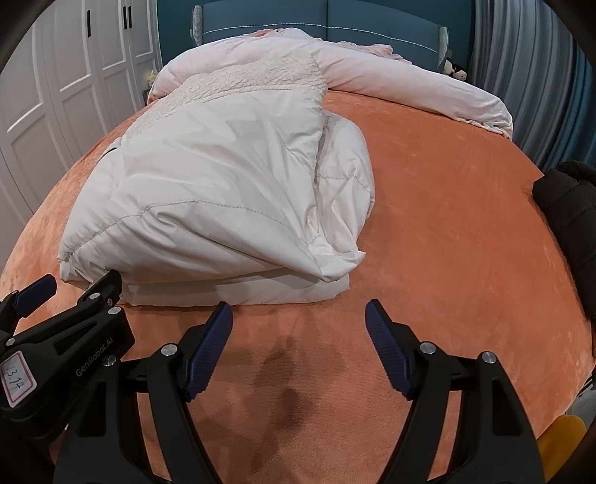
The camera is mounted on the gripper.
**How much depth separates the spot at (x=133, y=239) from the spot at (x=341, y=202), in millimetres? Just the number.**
60

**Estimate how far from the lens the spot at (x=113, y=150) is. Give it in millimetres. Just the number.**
163

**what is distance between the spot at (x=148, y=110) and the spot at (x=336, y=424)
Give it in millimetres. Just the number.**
355

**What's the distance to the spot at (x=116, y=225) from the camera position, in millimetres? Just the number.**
107

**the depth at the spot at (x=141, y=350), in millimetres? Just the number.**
148

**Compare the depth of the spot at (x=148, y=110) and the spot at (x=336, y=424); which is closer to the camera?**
spot at (x=336, y=424)

